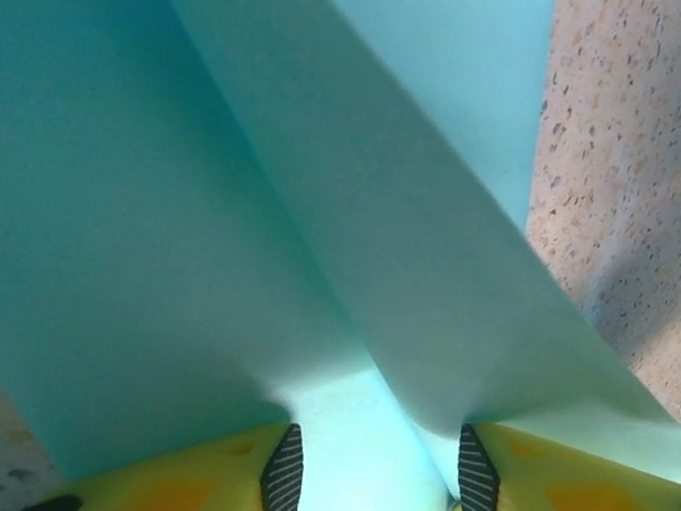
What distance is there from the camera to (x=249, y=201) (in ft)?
0.226

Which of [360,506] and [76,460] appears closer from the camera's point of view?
[76,460]

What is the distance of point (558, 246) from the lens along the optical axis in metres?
0.127

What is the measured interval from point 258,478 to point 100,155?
0.045 m

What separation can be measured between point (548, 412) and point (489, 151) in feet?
0.191

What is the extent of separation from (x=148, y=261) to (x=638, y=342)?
0.203 meters

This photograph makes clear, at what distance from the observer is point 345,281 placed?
0.084m

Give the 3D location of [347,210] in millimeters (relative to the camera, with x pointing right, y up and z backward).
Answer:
(1, 7, -78)

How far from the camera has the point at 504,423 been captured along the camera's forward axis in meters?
0.107

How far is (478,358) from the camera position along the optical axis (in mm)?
101

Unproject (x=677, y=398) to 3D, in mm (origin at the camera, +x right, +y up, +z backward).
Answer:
(204, -87, -294)

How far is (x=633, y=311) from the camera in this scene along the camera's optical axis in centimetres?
18.1

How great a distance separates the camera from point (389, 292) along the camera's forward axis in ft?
0.296

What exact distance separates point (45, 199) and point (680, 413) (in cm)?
38.1

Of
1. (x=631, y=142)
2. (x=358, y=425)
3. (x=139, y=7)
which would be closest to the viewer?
(x=139, y=7)

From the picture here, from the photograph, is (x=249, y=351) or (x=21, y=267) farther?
(x=249, y=351)

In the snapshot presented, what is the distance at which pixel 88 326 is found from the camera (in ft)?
0.207

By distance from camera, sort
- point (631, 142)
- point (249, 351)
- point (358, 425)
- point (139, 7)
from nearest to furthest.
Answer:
1. point (139, 7)
2. point (249, 351)
3. point (358, 425)
4. point (631, 142)

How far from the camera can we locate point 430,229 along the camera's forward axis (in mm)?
88

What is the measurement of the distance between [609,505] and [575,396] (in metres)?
0.052

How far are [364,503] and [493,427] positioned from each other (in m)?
0.048

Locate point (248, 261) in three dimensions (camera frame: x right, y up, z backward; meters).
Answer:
(-0.013, -0.001, -0.073)

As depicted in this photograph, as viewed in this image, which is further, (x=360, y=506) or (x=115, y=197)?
(x=360, y=506)
